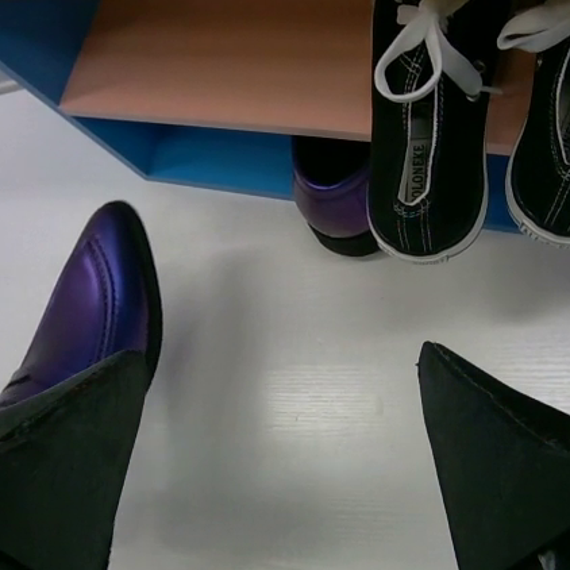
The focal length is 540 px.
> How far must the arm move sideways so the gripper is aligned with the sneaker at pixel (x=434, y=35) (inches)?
right by 2.6
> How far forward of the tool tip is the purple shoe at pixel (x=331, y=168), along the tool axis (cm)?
22.3
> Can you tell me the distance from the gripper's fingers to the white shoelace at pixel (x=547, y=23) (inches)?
7.5
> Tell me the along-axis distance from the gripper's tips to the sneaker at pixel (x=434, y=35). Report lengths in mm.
158
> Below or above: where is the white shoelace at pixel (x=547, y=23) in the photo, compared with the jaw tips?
above
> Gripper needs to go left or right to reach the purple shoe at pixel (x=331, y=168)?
right
